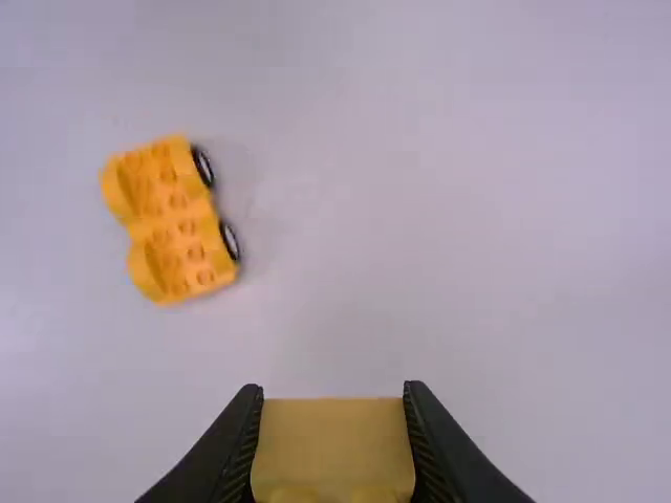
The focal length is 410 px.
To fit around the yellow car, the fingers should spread 2.0 inches.
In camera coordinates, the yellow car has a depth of 9.2 inches.
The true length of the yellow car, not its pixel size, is 3.5 inches.
